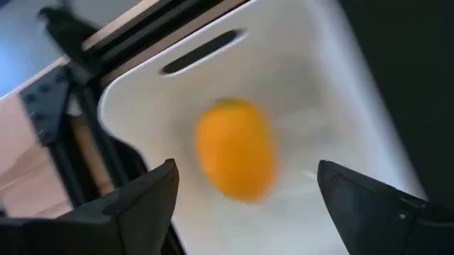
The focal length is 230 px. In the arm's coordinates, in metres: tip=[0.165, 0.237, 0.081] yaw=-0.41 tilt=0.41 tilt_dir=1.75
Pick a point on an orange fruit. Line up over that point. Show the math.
Orange fruit: at (235, 149)
Going straight down, the gripper lands at: (262, 155)
Error right in the picture ~ -0.018 m
Error up in the picture ~ 0.004 m
Picture right, in the arm's axes = (cos(yaw), sin(yaw)) = (cos(-0.41), sin(-0.41)) = (0.917, -0.399)
Picture up, in the arm's axes = (-sin(yaw), cos(yaw)) = (0.399, 0.917)
Move = error right * picture right + error up * picture up = -0.018 * (0.917, -0.399) + 0.004 * (0.399, 0.917) = (-0.015, 0.011) m
Goal = tip + move = (0.165, 0.237) + (-0.015, 0.011) = (0.150, 0.248) m
Distance to move = sqrt((-0.015)**2 + 0.011**2) = 0.019 m
Lined up before the move (within 0.02 m)? 0.019 < 0.02, so yes
